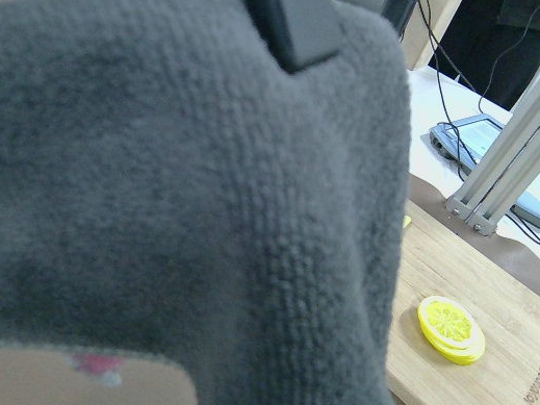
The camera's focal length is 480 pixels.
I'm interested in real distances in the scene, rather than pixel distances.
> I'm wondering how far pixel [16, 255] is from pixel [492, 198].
About 61.5cm
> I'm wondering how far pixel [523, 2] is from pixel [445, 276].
About 106.1cm
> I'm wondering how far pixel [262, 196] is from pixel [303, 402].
About 3.5cm
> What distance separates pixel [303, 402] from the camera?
About 7.9cm
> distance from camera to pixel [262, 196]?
About 7.1cm
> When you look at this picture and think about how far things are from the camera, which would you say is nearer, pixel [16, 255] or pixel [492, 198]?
Pixel [16, 255]
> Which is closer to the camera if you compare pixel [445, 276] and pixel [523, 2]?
Pixel [445, 276]
